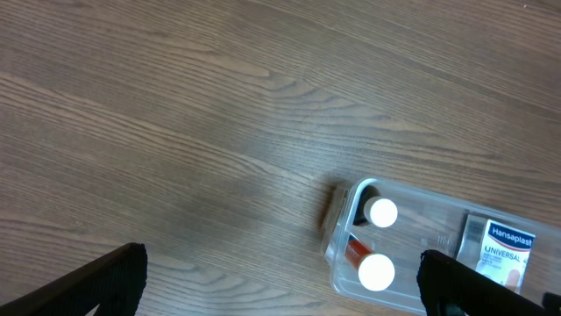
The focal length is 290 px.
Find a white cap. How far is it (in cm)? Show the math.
Pixel: (380, 209)
Edges: (366, 201), (395, 220)
Size in the image = √((395 - 366)² + (220 - 201)²) = 35 px
True size ≈ 3.4 cm
Distance from the camera = focal length × true size / size in the image = 290 × 3.4 / 35 = 28.2 cm
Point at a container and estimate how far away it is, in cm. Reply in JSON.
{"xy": [427, 227], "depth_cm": 41.7}
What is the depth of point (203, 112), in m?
0.385
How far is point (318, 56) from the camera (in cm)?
40.5
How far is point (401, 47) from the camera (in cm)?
41.9
